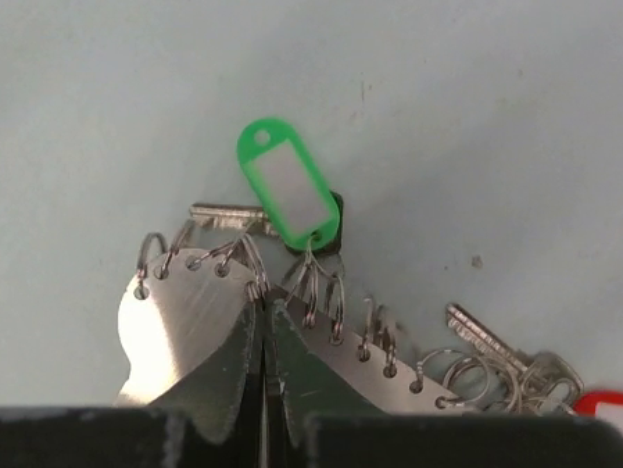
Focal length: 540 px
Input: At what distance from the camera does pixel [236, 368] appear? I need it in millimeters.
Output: 95 millimeters
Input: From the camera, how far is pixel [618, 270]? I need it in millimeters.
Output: 192 millimeters
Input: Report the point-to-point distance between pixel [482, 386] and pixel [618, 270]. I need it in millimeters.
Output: 61 millimeters
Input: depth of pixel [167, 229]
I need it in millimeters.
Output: 185 millimeters
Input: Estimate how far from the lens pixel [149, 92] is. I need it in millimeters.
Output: 188 millimeters
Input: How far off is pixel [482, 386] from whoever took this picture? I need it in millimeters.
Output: 186 millimeters
